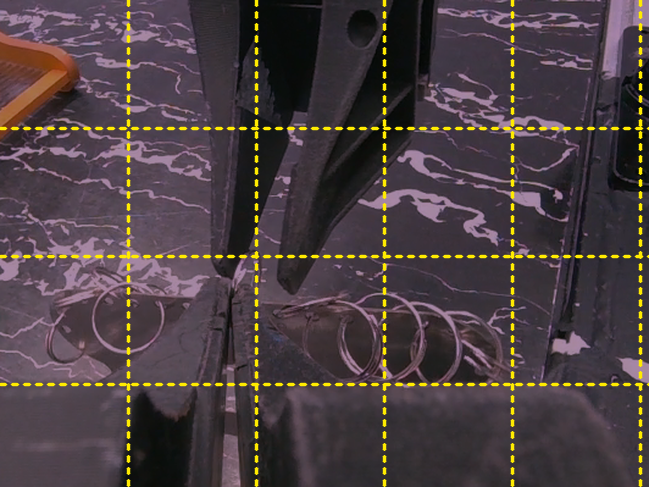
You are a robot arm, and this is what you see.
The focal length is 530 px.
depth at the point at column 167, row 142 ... 15.9 in
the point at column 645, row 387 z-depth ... 11.2 in
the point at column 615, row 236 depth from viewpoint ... 13.6 in
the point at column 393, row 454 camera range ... 1.3 in
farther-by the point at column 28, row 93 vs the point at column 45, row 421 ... 15.1 in
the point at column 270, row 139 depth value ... 7.3 in
